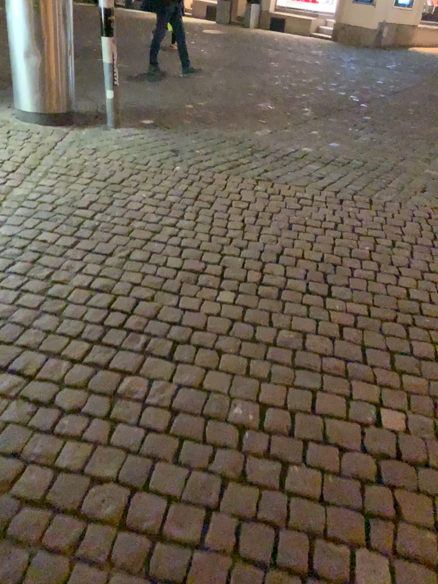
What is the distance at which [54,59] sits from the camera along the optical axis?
3.90 m

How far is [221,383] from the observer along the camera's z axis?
5.74 feet

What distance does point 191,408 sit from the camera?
1634mm

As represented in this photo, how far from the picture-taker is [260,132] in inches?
184

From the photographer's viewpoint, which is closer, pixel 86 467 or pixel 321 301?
pixel 86 467

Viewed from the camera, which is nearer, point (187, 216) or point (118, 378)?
point (118, 378)

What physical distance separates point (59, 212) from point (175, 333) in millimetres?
1280

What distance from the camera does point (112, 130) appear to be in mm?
4254

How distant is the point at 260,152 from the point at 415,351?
261cm

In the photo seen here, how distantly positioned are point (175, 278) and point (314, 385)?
877 mm

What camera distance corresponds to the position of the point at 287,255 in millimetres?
2623

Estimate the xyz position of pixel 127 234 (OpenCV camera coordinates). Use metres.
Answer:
(-0.49, -0.28, 2.65)

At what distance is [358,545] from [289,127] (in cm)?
429

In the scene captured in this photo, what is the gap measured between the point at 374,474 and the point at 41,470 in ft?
3.20

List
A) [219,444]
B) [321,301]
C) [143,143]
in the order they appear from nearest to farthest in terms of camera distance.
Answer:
[219,444], [321,301], [143,143]

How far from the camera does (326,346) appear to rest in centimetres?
198

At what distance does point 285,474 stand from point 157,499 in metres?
0.38

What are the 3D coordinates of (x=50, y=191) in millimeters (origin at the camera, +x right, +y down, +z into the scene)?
(-1055, -591, 3045)

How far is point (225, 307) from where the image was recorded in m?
2.15

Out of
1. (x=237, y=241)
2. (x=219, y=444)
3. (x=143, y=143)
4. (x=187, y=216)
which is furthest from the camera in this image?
(x=143, y=143)

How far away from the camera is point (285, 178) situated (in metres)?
3.69

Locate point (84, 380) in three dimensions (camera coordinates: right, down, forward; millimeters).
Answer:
(-470, 335, 1702)

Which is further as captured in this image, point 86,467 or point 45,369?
point 45,369
